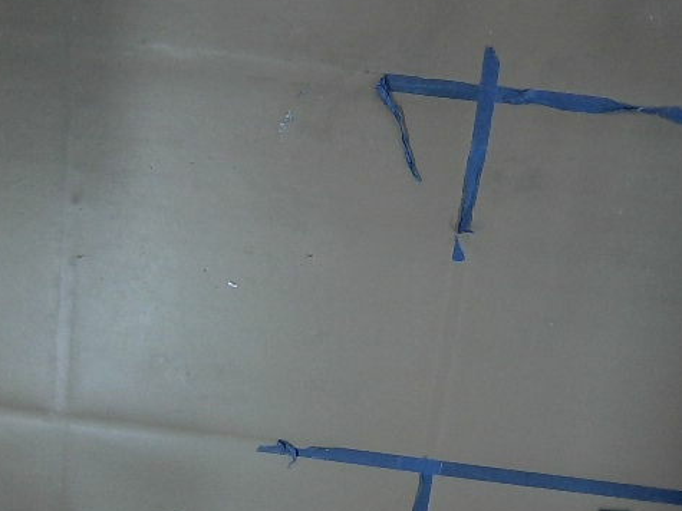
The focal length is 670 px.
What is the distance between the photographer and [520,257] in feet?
1.366

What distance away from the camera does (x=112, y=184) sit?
1.372 ft

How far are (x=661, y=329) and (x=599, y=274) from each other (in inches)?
2.11

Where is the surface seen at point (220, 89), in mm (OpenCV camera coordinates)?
(-73, -100, 408)

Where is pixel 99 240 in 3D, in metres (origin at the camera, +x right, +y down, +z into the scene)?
(-0.153, -0.009, 0.423)

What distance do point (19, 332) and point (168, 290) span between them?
104mm

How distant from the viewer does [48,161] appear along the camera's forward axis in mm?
417

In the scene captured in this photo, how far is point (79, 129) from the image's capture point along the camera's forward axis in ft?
1.359

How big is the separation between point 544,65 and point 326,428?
0.263 meters

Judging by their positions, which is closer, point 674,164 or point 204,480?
point 674,164

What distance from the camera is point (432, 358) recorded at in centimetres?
42.7

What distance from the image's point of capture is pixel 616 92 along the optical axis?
0.401 meters

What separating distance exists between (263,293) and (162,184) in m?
0.092

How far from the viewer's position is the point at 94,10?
40.4cm

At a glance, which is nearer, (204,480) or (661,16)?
(661,16)

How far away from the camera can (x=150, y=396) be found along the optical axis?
1.434 ft

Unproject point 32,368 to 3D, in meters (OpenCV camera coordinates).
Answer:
(-0.204, 0.074, 0.437)

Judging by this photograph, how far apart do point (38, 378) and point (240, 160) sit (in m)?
0.198

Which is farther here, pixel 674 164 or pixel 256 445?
pixel 256 445

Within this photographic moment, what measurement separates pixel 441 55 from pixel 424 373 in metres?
0.197

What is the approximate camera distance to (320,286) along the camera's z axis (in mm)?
423
